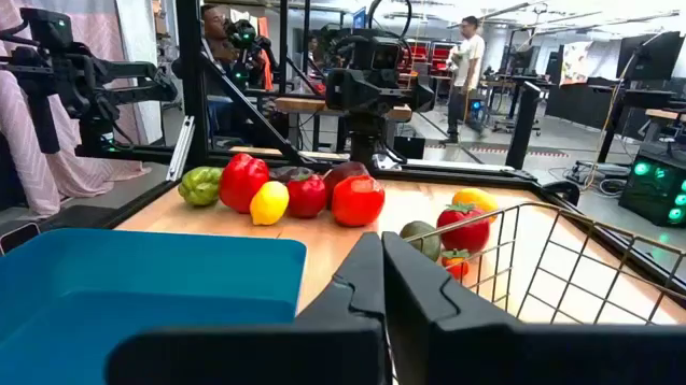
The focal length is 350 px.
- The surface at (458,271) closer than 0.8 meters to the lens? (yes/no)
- Yes
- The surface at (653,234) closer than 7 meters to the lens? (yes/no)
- Yes
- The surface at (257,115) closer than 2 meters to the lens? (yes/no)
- Yes
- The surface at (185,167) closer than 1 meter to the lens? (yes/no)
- Yes
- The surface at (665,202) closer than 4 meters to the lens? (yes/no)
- Yes
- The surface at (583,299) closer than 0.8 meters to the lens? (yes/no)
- Yes
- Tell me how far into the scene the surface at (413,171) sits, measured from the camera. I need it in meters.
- 0.758 meters
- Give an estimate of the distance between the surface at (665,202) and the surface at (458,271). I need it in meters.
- 3.424 meters
